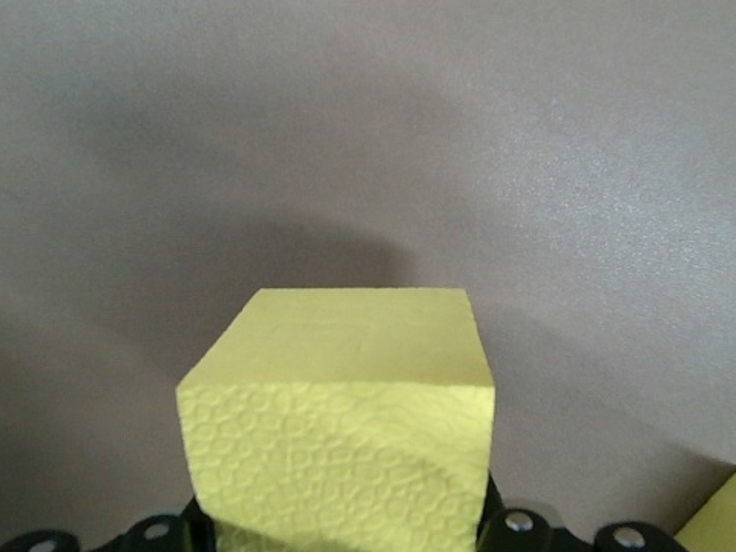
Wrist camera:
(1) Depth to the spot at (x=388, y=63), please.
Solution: 197 mm
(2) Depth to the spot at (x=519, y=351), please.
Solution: 214 mm
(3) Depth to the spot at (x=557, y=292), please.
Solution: 208 mm
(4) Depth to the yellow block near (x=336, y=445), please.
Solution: 113 mm
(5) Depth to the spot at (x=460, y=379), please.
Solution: 111 mm
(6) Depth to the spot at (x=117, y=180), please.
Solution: 215 mm
